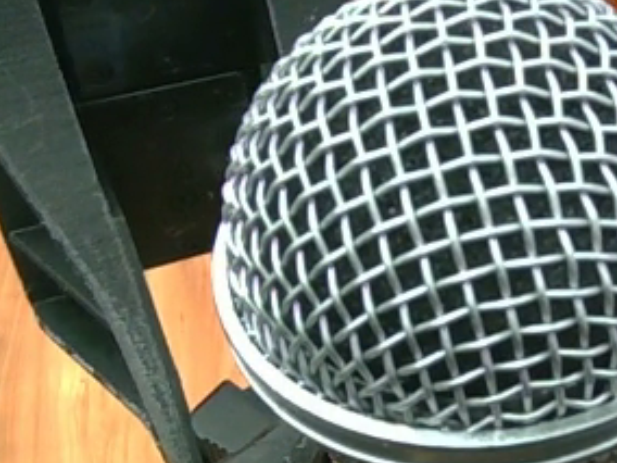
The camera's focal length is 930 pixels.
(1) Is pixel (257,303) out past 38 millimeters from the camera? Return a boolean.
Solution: True
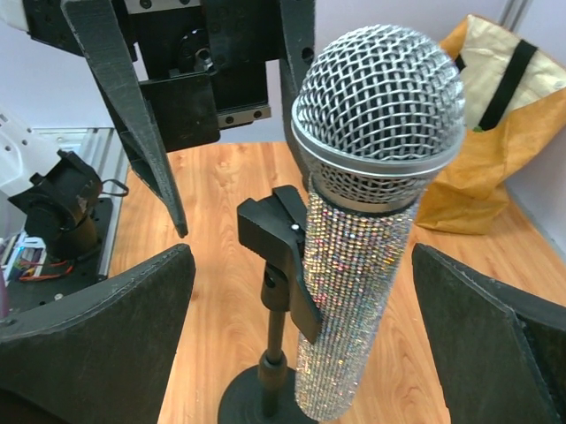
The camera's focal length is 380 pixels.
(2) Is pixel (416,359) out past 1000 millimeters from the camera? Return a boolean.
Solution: False
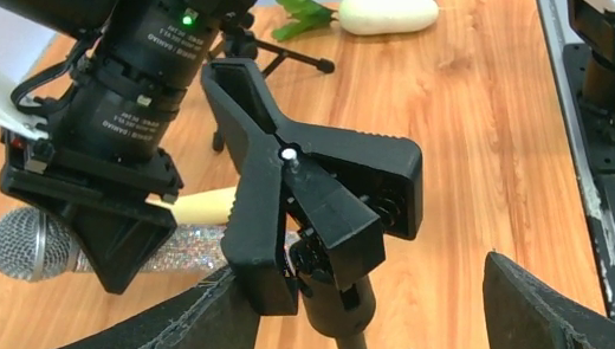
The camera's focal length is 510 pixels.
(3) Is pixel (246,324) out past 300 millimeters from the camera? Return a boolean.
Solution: False
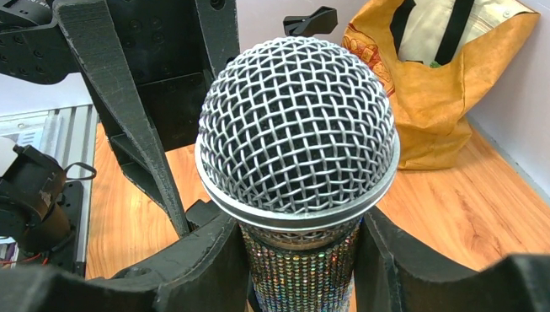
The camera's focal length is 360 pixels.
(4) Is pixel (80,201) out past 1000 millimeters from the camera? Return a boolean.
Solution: False
